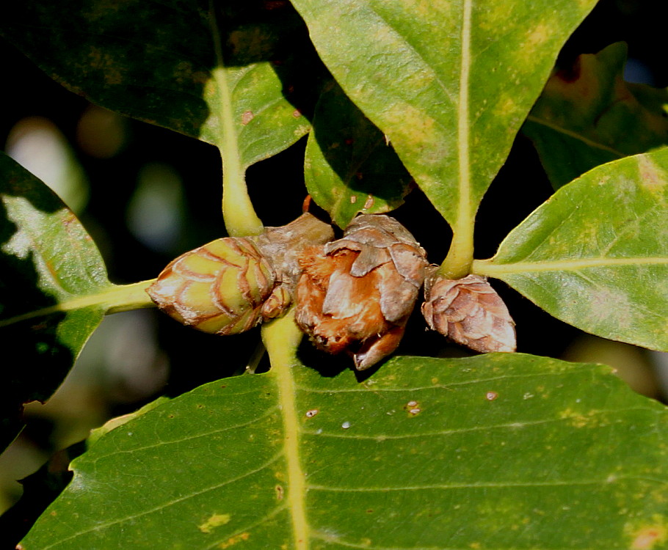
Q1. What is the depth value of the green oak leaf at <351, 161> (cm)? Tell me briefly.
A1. Estimated at 9.2 centimeters.

